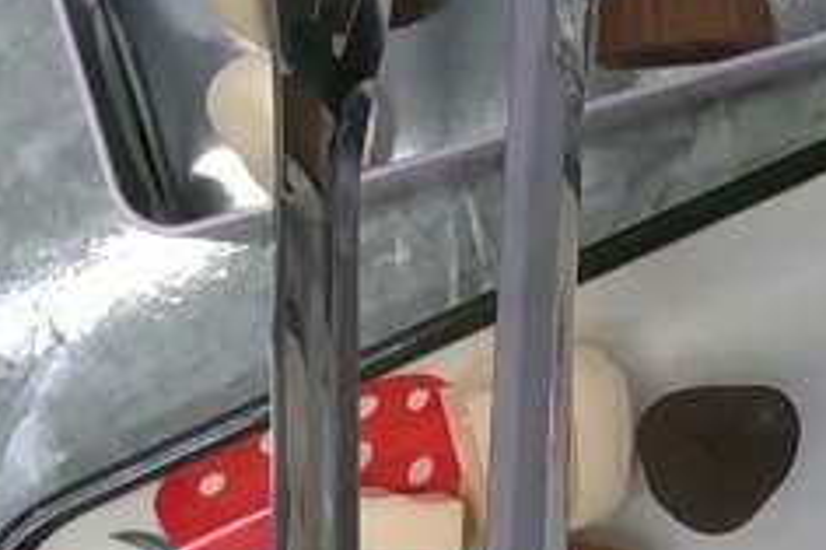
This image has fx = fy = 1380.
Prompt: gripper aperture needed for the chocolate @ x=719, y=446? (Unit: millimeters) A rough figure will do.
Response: 31 millimeters.

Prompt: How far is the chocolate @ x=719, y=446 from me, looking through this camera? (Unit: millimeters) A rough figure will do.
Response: 284 millimeters.

